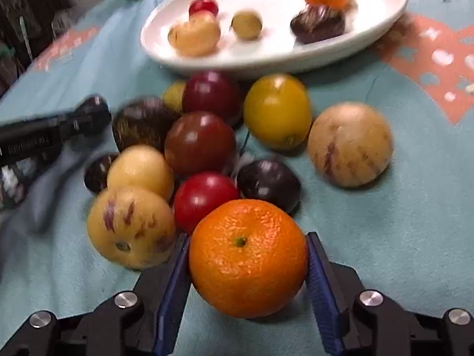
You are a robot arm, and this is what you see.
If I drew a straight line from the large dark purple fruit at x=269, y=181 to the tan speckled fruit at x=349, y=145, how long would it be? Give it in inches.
1.5 inches.
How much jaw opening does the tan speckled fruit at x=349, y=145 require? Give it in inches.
1.6 inches.
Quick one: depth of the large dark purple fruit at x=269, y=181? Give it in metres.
0.138 metres.
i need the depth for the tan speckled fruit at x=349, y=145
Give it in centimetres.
12.9 centimetres.
